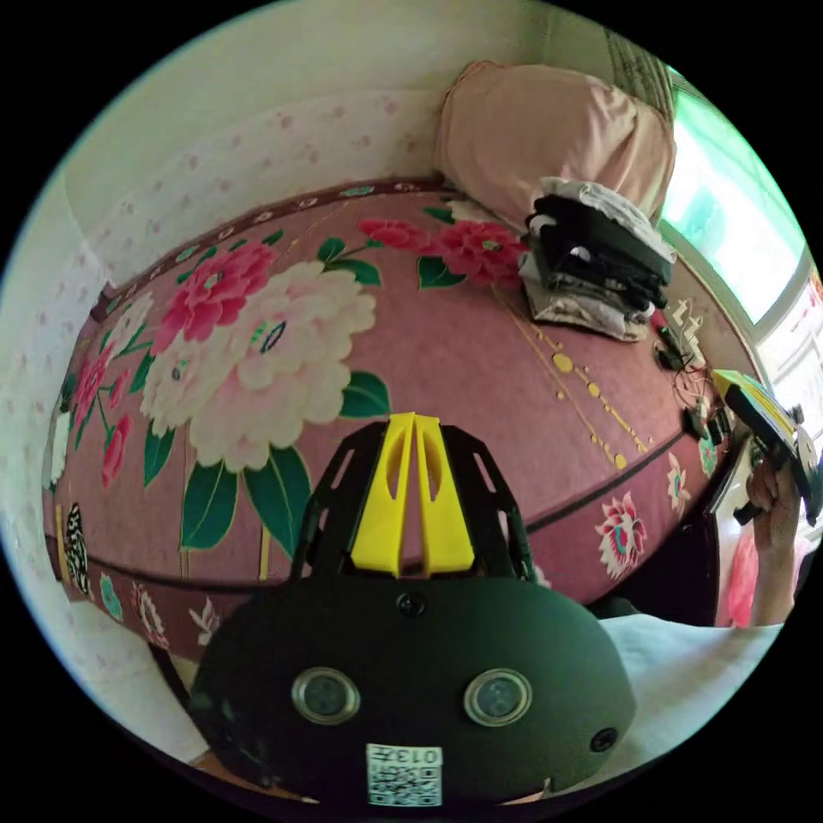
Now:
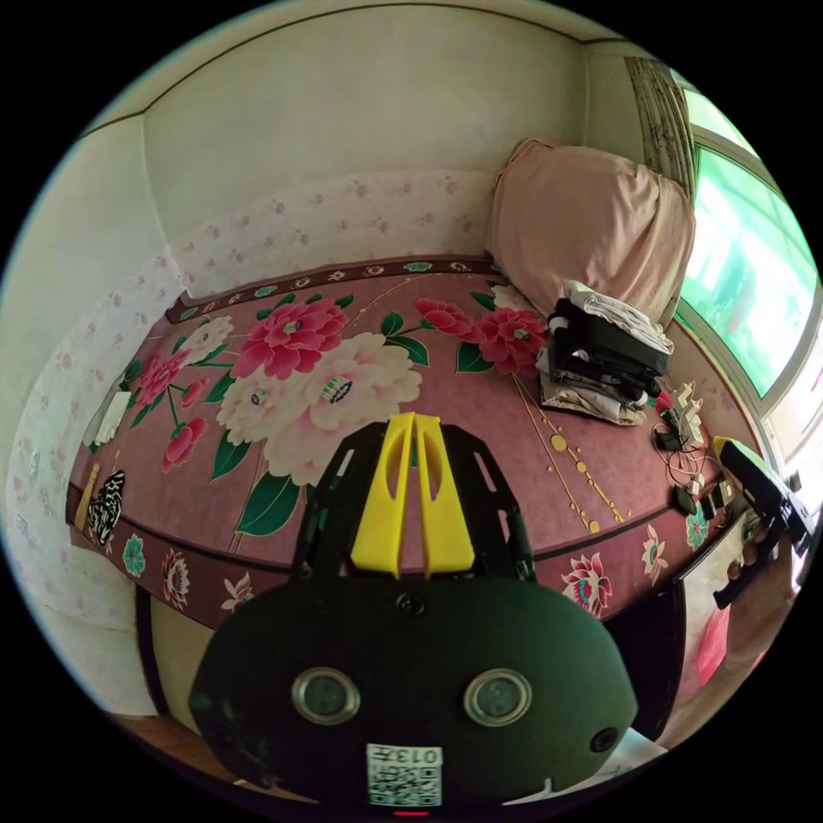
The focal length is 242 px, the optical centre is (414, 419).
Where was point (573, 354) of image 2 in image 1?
[572, 252]
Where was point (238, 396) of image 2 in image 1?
[159, 375]
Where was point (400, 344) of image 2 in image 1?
[344, 268]
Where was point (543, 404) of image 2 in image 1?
[536, 317]
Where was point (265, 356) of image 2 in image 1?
[184, 320]
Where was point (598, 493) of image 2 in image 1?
[617, 420]
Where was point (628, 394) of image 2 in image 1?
[635, 303]
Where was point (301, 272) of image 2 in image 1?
[224, 223]
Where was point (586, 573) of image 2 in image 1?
[620, 519]
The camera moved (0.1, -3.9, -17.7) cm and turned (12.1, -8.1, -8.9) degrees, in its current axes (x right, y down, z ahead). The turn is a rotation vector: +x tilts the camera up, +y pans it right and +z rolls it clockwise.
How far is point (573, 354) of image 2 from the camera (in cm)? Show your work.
In image 1: (572, 252)
Lens distortion: too large to triangulate
Depth ≈ 55.9 cm
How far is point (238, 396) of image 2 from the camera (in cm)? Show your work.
In image 1: (159, 375)
Lens distortion: too large to triangulate
Depth ≈ 76.1 cm
